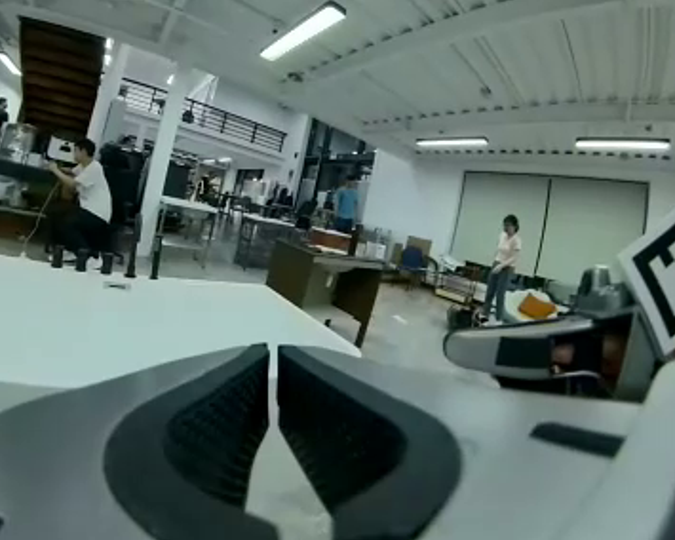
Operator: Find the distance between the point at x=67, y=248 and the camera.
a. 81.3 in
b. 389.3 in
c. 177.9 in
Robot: a. 81.3 in
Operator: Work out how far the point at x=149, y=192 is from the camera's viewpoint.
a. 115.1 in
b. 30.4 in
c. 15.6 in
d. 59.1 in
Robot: a. 115.1 in
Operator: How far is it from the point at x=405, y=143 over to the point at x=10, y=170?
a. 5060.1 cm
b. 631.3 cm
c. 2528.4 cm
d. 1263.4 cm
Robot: b. 631.3 cm
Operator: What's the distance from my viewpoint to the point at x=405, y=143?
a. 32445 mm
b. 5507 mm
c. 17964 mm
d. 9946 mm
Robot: b. 5507 mm
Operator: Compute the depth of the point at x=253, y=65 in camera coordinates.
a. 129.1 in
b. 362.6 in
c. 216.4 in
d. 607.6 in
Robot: a. 129.1 in
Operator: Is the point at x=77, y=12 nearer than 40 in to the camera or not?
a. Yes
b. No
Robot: b. No
